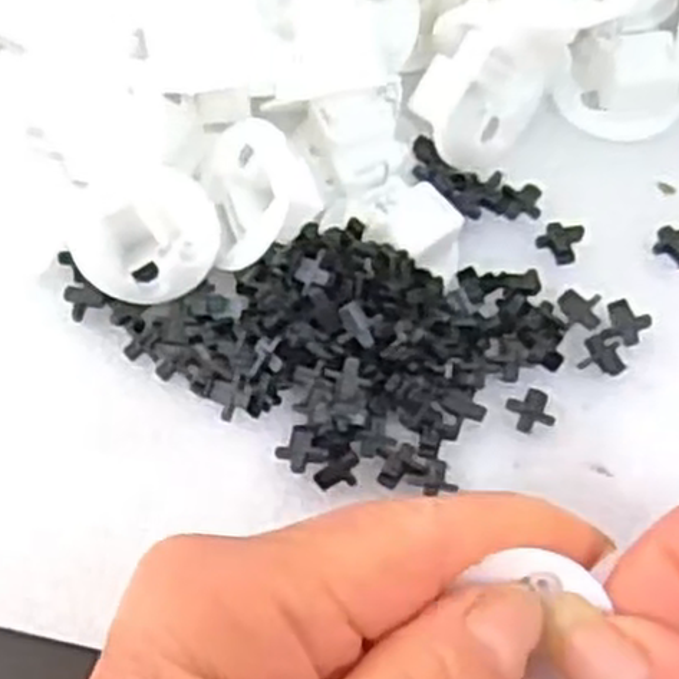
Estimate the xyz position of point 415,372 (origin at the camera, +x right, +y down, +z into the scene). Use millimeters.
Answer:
(17, 8, 241)

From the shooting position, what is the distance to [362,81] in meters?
0.264

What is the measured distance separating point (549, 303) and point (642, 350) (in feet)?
0.077

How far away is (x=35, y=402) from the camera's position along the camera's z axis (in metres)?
0.240

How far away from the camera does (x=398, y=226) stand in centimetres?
24.6

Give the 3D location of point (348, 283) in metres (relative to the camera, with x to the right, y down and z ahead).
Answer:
(0.001, -0.012, 0.242)

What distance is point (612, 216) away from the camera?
0.271m

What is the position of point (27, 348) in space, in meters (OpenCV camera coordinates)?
(-0.073, 0.002, 0.245)

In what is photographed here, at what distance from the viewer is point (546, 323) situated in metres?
0.254

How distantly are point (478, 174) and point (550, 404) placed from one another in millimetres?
60

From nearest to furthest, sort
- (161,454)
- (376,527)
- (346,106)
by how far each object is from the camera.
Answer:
(376,527) → (161,454) → (346,106)

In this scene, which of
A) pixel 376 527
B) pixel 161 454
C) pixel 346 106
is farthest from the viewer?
pixel 346 106

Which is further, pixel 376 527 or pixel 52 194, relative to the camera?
pixel 52 194

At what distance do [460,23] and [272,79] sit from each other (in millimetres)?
46

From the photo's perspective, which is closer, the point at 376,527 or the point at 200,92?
the point at 376,527

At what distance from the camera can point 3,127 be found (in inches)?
10.07

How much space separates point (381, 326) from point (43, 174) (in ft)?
0.287

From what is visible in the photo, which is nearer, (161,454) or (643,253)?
(161,454)

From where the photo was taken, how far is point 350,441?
0.237 m

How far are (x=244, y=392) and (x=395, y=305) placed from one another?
39 millimetres

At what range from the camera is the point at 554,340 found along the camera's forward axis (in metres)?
0.252

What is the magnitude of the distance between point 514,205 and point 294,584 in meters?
0.137

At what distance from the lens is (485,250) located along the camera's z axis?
26.3cm
